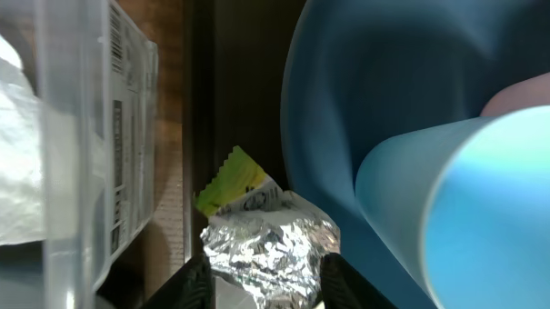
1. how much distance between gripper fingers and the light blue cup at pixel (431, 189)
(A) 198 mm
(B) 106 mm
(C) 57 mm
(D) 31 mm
(C) 57 mm
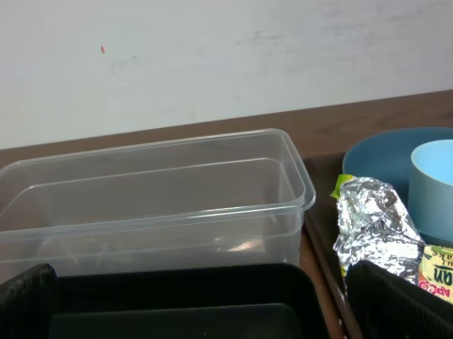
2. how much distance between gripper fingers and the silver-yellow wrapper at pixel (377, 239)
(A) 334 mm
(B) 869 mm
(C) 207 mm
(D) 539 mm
(C) 207 mm
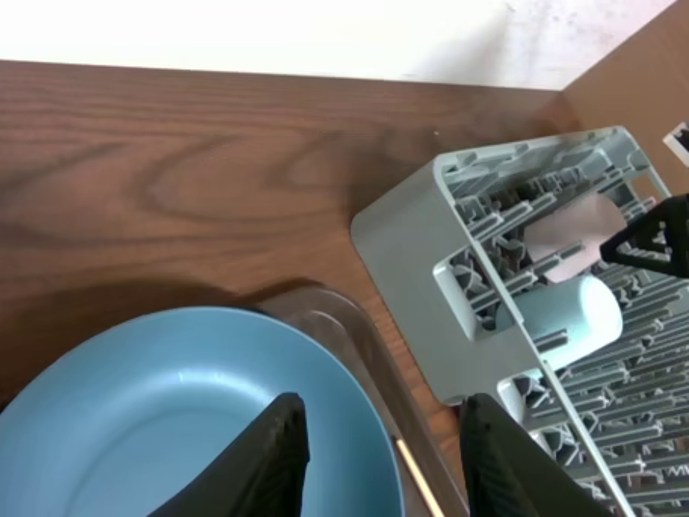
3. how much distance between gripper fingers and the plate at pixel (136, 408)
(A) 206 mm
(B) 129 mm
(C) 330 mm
(A) 206 mm
